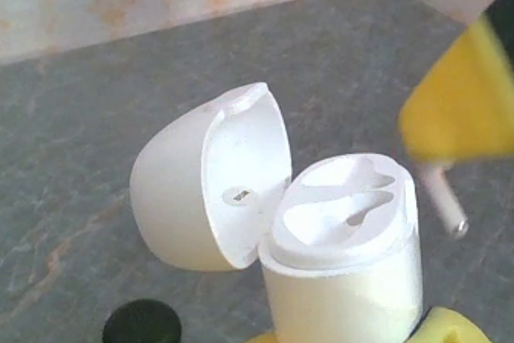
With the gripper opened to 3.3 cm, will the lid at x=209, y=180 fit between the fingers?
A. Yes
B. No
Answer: A
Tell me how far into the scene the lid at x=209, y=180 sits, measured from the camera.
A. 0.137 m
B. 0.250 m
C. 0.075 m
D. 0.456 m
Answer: C
